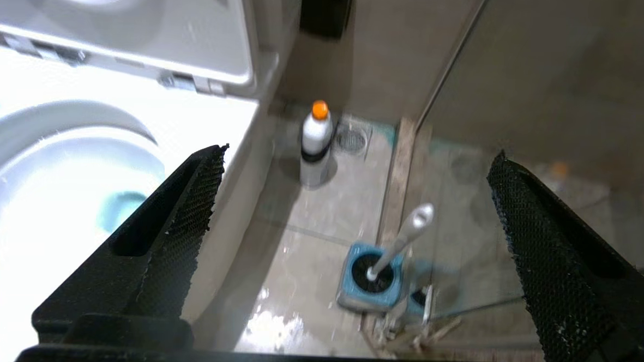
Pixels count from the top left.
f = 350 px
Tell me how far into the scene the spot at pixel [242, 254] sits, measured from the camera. 80.6 centimetres.
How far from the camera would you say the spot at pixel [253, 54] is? 42.5 centimetres.
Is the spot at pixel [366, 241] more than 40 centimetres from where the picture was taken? Yep.
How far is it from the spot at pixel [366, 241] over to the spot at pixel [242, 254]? 29.1 centimetres.
